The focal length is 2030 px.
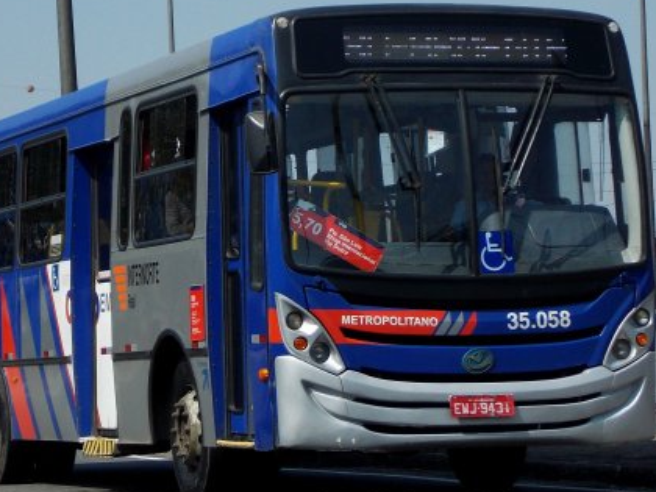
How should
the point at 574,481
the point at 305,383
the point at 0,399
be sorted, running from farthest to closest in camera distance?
1. the point at 0,399
2. the point at 574,481
3. the point at 305,383

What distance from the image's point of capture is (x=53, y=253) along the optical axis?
55.1 ft

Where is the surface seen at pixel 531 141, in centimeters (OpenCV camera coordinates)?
(130, -67, 1300)

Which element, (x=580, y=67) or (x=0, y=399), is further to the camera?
(x=0, y=399)

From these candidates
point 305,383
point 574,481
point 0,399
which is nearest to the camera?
point 305,383

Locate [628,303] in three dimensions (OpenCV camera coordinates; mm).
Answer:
(1926, 370, 13017)

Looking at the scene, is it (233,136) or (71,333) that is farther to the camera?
(71,333)

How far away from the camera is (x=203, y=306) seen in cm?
1369

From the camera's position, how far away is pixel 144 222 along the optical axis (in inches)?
583

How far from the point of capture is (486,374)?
12.6 metres

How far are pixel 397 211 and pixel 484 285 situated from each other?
2.32 feet

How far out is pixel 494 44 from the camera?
43.0 ft

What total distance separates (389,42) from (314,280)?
165cm

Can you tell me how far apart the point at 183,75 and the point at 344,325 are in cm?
275

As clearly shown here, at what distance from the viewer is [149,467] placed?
20.0m

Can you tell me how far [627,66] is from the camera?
13.6m

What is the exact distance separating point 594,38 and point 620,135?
0.67m

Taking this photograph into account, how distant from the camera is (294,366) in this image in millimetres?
12429

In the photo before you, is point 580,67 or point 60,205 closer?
point 580,67

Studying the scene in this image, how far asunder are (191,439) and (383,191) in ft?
8.23

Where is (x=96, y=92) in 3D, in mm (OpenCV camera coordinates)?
(-1835, -1211, 16024)

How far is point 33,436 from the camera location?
17.3 meters

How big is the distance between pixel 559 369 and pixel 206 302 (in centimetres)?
246
